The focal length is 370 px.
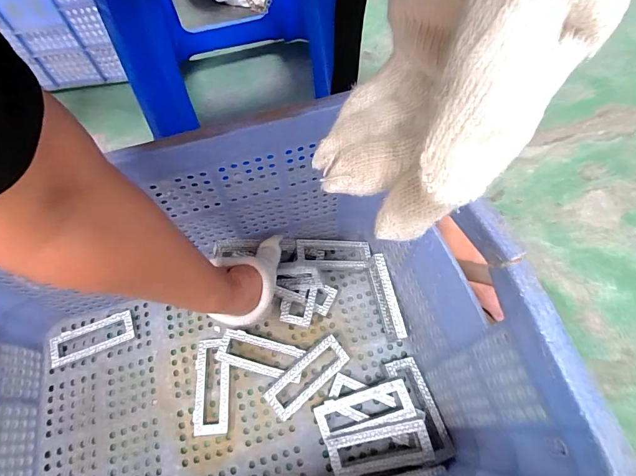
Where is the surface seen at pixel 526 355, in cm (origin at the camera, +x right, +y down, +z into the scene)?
(14.1, 7.9, 26.0)

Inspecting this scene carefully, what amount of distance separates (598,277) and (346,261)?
35.9 centimetres

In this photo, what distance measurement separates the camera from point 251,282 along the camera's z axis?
421mm

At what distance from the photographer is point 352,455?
450 millimetres

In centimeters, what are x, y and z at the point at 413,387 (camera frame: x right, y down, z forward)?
(11.8, 18.5, 47.2)

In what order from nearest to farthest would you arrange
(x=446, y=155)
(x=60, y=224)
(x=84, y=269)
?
(x=446, y=155) < (x=60, y=224) < (x=84, y=269)

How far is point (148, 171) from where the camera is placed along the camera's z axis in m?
0.33

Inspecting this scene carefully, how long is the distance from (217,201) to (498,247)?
27.8cm

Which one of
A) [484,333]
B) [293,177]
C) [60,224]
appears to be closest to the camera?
[60,224]

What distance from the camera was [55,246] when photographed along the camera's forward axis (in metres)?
0.20

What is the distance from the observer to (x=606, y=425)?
0.702 feet

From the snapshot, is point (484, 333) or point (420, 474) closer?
point (484, 333)

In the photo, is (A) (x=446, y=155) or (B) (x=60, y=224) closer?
(A) (x=446, y=155)

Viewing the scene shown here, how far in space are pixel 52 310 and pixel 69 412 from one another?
0.444 ft

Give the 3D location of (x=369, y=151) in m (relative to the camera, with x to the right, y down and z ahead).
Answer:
(0.022, -0.038, 0.162)

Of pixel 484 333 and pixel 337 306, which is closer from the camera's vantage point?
pixel 484 333

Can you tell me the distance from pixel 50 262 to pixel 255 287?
240 mm

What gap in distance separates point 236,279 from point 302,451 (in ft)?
0.74

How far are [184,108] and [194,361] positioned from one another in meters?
0.35

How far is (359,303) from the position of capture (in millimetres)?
535

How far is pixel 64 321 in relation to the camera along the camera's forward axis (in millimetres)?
506

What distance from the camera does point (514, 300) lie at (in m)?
0.26

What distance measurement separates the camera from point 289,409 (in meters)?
0.46
